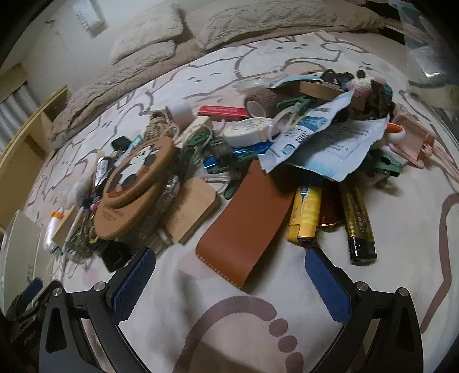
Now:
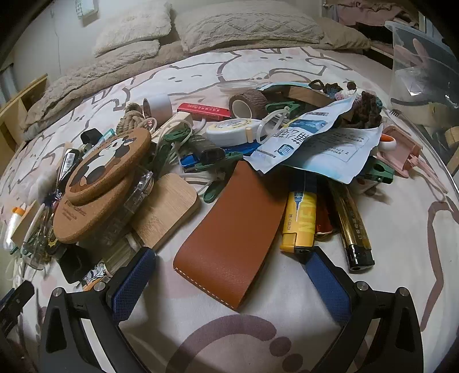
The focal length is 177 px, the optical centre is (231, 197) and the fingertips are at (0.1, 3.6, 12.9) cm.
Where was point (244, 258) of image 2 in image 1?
[250, 247]
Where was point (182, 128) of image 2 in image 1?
[203, 132]
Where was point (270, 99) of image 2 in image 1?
[284, 94]
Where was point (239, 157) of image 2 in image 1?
[254, 156]
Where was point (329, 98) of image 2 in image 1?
[337, 90]
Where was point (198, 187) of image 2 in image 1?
[218, 186]
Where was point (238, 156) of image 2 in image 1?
[253, 156]
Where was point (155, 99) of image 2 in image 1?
[176, 106]
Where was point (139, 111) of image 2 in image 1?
[163, 117]
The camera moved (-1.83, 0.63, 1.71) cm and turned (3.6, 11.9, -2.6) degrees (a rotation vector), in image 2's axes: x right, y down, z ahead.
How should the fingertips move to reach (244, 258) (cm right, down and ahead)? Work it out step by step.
Same point in image 1: (250, 247)
Lens distortion: small
Without the rotation = (250, 247) rotated by (-3.6, -11.9, 2.6) degrees = (211, 259)
Parallax in x = 211 - 244 = -33 px
Pixels from centre = 211 - 231 = -20 px
Depth = (focal length * move right - pixels from centre * move ahead) / parallax = (177 * (-1.83) - (-20) * 1.71) / (-33) = (-323.91 - (-34.2)) / (-33) = -289.71 / (-33) = 8.8 cm
Right of the camera ≈ 0.7 cm
Down from the camera ≈ 3.2 cm
Offset = (right, down, depth) - fingertips = (0.7, 3.2, 8.8) - (0.1, 3.6, 12.9) = (0.6, -0.4, -4.1) cm
Between the fingers? maybe
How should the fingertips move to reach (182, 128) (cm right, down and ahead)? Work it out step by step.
Same point in image 1: (203, 132)
Lens distortion: too large to triangulate
Depth by eye ≈ 17.8 cm
Right of the camera ≈ -5.3 cm
Down from the camera ≈ -7.5 cm
Offset = (right, down, depth) - fingertips = (-5.3, -7.5, 17.8) - (0.1, 3.6, 12.9) = (-5.4, -11.1, 4.9) cm
Between the fingers? no
